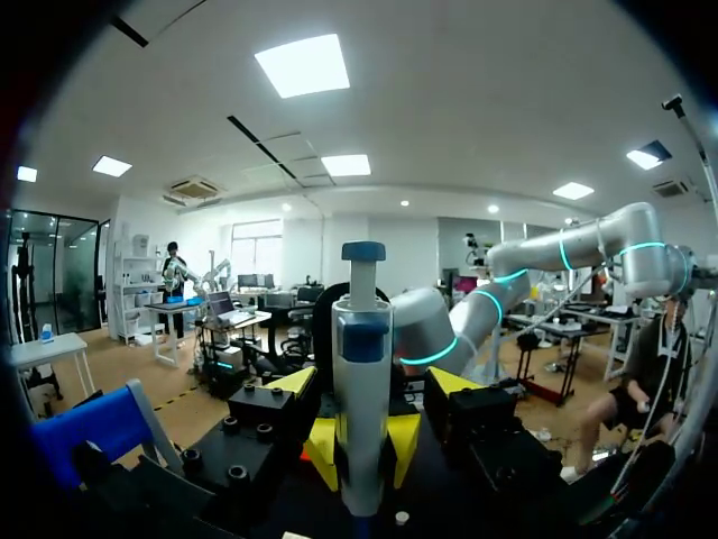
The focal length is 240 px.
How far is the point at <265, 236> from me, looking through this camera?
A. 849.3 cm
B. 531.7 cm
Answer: B
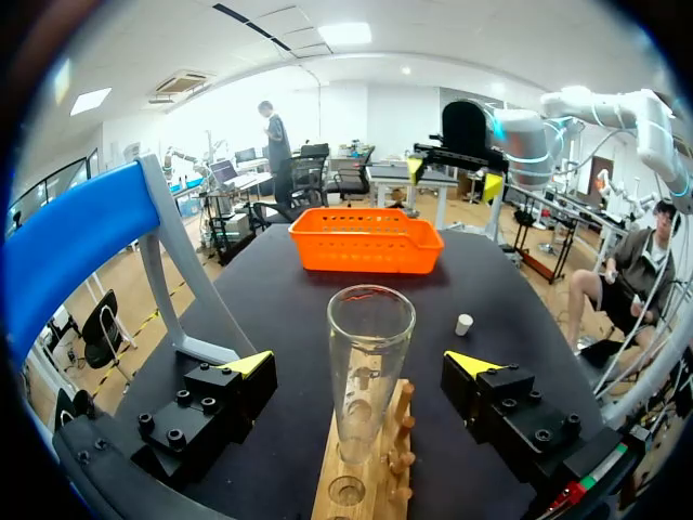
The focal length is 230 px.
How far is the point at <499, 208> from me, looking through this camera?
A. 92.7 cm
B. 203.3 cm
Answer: B
